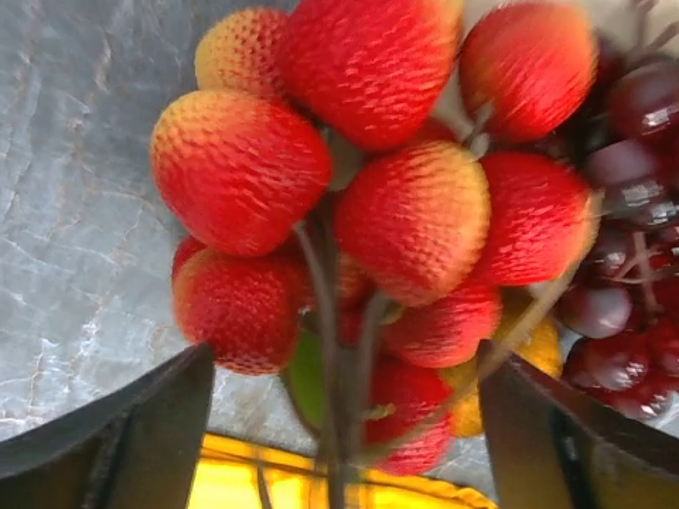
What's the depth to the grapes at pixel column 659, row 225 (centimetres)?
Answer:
16.7
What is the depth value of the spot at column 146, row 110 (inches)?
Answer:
7.3
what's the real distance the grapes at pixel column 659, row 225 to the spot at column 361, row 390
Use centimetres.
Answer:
10.5
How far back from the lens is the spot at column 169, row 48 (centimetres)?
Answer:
17.9
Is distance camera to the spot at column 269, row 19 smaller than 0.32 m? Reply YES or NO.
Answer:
YES
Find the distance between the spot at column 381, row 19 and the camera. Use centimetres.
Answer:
11.4
